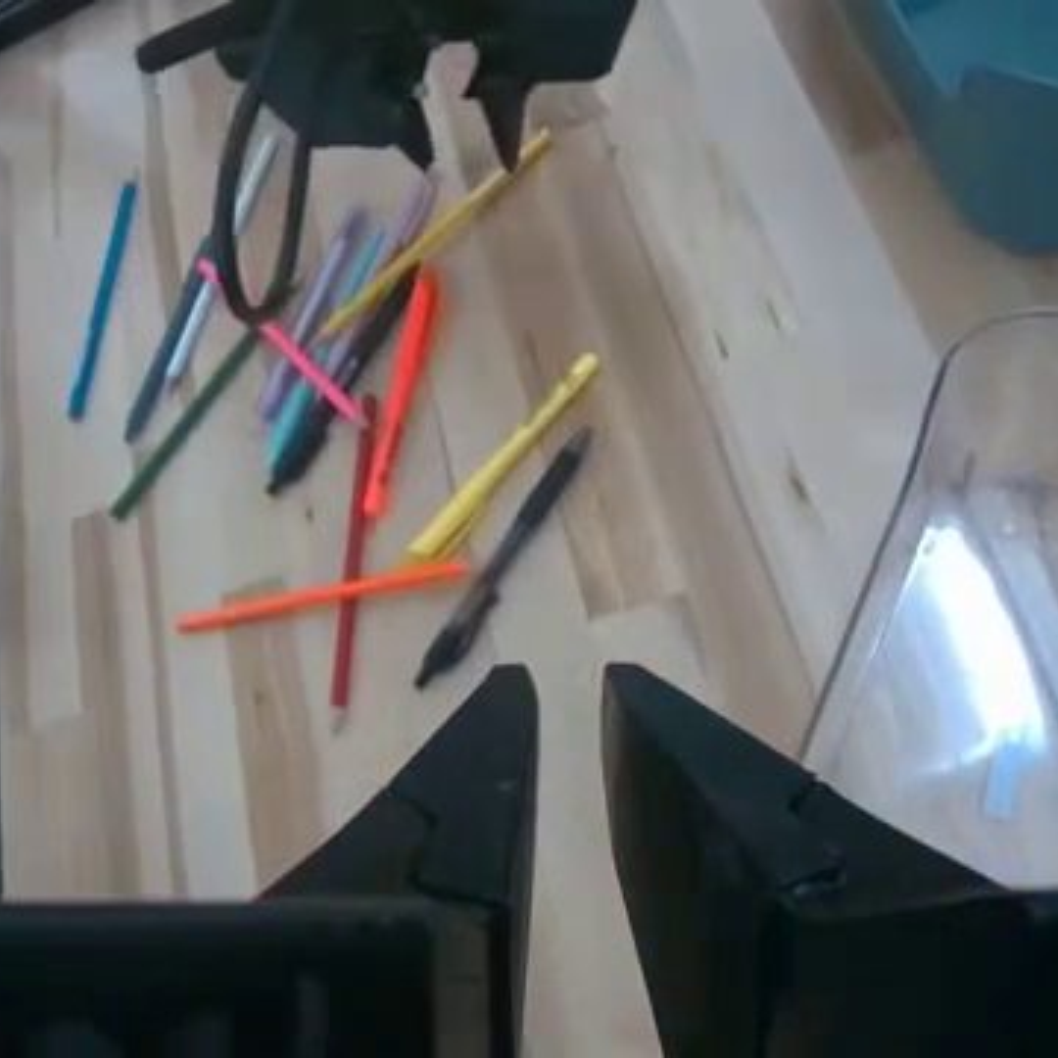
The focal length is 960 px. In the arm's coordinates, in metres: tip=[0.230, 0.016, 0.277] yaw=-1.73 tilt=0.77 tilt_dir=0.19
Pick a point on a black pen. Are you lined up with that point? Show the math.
Black pen: pixel (454, 642)
Spot straight below the gripper: (739, 835)
Gap right in the picture ≈ -0.117 m
Gap up in the picture ≈ 0.085 m
Picture right, in the arm's axes = (cos(yaw), sin(yaw)) = (cos(-1.73), sin(-1.73)) = (-0.159, -0.987)
Picture up, in the arm's axes = (-sin(yaw), cos(yaw)) = (0.987, -0.159)
Move = gap right × picture right + gap up × picture up = -0.117 × (-0.159, -0.987) + 0.085 × (0.987, -0.159) = (0.102, 0.102) m
New position = tip + move = (0.230, 0.016) + (0.102, 0.102) = (0.332, 0.118) m
Length of the move = √(0.102² + 0.102²) = 0.144 m
Lined up (within 0.02 m)? 0.144 ≥ 0.02, so no
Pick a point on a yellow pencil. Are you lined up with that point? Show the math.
Yellow pencil: pixel (383, 289)
Spot straight below the gripper: (739, 835)
Gap right in the picture ≈ -0.157 m
Gap up in the picture ≈ 0.277 m
Picture right, in the arm's axes = (cos(yaw), sin(yaw)) = (cos(-1.73), sin(-1.73)) = (-0.159, -0.987)
Picture up, in the arm's axes = (-sin(yaw), cos(yaw)) = (0.987, -0.159)
Move = gap right × picture right + gap up × picture up = -0.157 × (-0.159, -0.987) + 0.277 × (0.987, -0.159) = (0.298, 0.111) m
New position = tip + move = (0.230, 0.016) + (0.298, 0.111) = (0.528, 0.127) m
Length of the move = √(0.298² + 0.111²) = 0.318 m
Lined up (within 0.02 m)? 0.318 ≥ 0.02, so no
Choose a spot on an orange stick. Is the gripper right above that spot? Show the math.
Orange stick: pixel (407, 577)
Spot straight below the gripper: (739, 835)
Gap right in the picture ≈ -0.137 m
Gap up in the picture ≈ 0.115 m
Picture right, in the arm's axes = (cos(yaw), sin(yaw)) = (cos(-1.73), sin(-1.73)) = (-0.159, -0.987)
Picture up, in the arm's axes = (-sin(yaw), cos(yaw)) = (0.987, -0.159)
Move = gap right × picture right + gap up × picture up = -0.137 × (-0.159, -0.987) + 0.115 × (0.987, -0.159) = (0.135, 0.117) m
New position = tip + move = (0.230, 0.016) + (0.135, 0.117) = (0.365, 0.133) m
Length of the move = √(0.135² + 0.117²) = 0.179 m
Lined up (within 0.02 m)? 0.179 ≥ 0.02, so no
